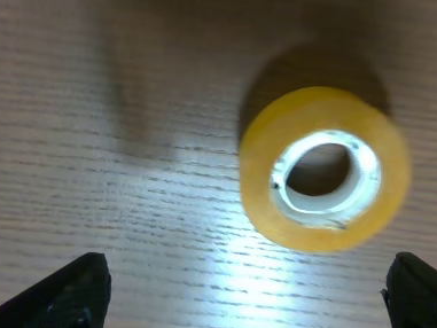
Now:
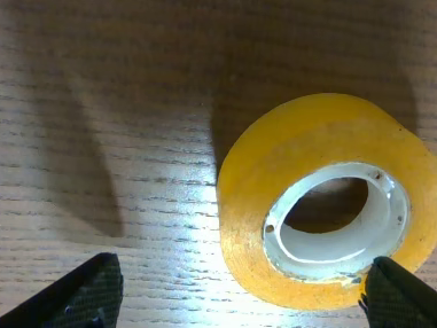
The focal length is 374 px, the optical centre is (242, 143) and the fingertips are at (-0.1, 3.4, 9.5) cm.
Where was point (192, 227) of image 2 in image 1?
[220, 188]
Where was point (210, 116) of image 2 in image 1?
[237, 101]
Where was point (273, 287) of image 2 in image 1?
[279, 230]
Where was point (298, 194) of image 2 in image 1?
[295, 157]
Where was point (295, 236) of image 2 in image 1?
[297, 196]
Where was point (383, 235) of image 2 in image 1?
[362, 192]
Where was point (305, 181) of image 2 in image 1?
[302, 143]
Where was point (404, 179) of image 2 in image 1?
[374, 145]
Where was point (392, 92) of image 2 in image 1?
[369, 87]
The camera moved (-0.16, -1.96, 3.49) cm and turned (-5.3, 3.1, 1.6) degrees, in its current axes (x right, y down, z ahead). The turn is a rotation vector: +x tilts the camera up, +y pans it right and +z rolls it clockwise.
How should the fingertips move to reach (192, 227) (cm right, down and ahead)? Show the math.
Match in image 1: (220, 188)
Lens distortion: small
Without the rotation = (220, 188) rotated by (5.3, -3.1, -1.6) degrees = (201, 154)
Shift in y = 154 - 227 = -73 px
Pixels from centre = 154 - 143 = 11 px
Depth = (focal length * move down - pixels from centre * move ahead) / shift = (374 * (-1.96) - 11 * 3.49) / (-73) = (-733.04 - 38.39) / (-73) = -771.43 / (-73) = 10.6 cm
Right of the camera = (x - centre x) * depth / focal length = (192 - 242) * 10.6 / 374 = -1.4 cm
Down from the camera = (y - centre y) * depth / focal length = (227 - 143) * 10.6 / 374 = 2.4 cm
Offset = (right, down, depth) - fingertips = (-1.4, 2.4, 10.6) - (-0.1, 3.4, 9.5) = (-1.3, -1.0, 1.1) cm
Between the fingers? maybe
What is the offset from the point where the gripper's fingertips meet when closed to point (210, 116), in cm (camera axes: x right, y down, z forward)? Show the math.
Match in image 1: (237, 101)
Lens distortion: small
Without the rotation = (237, 101) rotated by (5.3, -3.1, -1.6) degrees = (215, 66)
Shift in y = 66 - 116 = -50 px
Pixels from centre = 66 - 143 = -77 px
Depth = (focal length * move down - pixels from centre * move ahead) / shift = (374 * (-1.96) - (-77) * 3.49) / (-50) = (-733.04 - (-268.73)) / (-50) = -464.31 / (-50) = 9.3 cm
Right of the camera = (x - centre x) * depth / focal length = (210 - 242) * 9.3 / 374 = -0.8 cm
Down from the camera = (y - centre y) * depth / focal length = (116 - 143) * 9.3 / 374 = -0.7 cm
Offset = (right, down, depth) - fingertips = (-0.8, -0.7, 9.3) - (-0.1, 3.4, 9.5) = (-0.7, -4.1, -0.2) cm
Between the fingers? no
